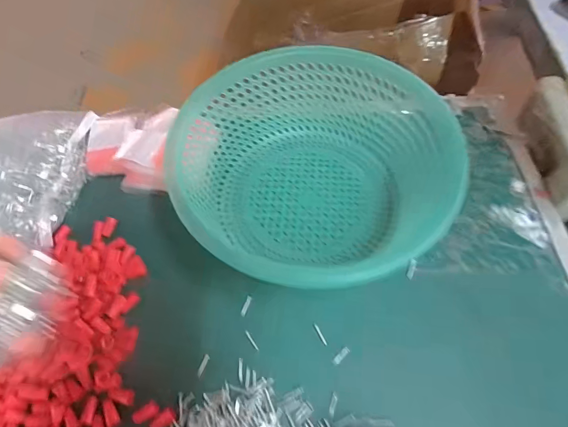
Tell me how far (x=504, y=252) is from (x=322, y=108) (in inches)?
10.30

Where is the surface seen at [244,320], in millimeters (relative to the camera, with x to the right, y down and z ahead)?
(-41, 108, 362)

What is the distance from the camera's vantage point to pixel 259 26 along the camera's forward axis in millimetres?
1237

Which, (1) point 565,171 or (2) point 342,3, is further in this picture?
(2) point 342,3

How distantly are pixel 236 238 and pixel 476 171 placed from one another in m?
0.295

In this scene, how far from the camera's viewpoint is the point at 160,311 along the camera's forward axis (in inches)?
14.39

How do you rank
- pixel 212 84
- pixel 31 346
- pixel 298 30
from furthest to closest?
pixel 298 30 > pixel 212 84 > pixel 31 346

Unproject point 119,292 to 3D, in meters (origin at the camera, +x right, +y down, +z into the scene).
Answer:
(-0.172, 0.083, 0.368)

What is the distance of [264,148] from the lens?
0.471 m

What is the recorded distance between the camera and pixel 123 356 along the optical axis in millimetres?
345

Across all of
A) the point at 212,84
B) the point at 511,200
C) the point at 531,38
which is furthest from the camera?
the point at 531,38

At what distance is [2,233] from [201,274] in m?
0.215

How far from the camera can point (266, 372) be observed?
0.337 m

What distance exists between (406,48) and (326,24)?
0.484 metres

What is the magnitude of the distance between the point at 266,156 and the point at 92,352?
0.292m

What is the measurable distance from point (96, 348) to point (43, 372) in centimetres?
4.8

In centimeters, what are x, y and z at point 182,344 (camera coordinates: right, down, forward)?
(-10.1, 13.0, 35.0)

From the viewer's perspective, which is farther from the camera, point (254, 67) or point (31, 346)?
point (254, 67)

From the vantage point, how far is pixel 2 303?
0.729ft

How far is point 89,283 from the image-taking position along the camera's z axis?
1.187ft

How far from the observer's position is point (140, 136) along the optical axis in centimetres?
45.1

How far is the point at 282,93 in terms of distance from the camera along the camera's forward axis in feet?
1.454

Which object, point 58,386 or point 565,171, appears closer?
point 58,386
